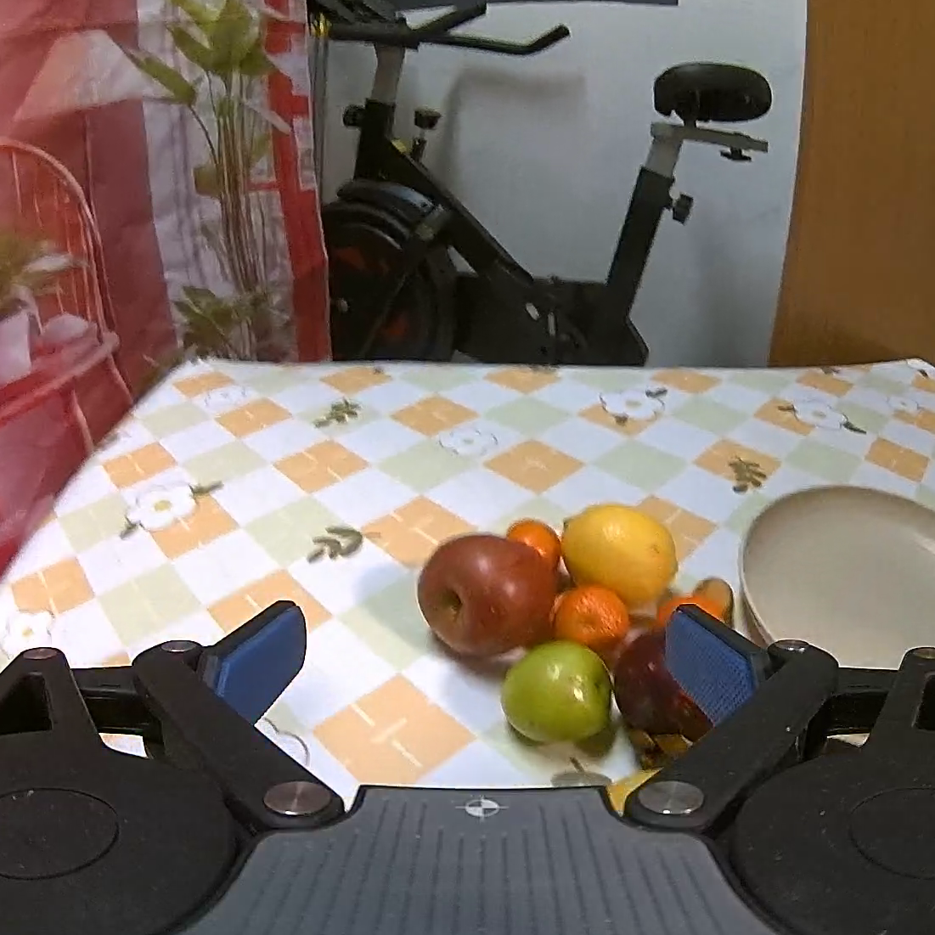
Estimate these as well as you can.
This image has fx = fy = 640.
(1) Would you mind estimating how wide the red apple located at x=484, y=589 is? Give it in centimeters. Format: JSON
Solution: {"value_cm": 6.5}
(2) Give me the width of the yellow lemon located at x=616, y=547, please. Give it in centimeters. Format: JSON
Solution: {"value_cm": 4.3}
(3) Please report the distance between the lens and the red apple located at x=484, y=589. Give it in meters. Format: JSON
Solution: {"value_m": 0.283}
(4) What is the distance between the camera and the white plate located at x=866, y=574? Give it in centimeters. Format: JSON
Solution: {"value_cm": 34.0}
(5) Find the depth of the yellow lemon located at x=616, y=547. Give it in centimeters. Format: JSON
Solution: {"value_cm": 31.3}
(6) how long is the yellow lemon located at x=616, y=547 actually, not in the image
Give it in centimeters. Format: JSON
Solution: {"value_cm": 6.3}
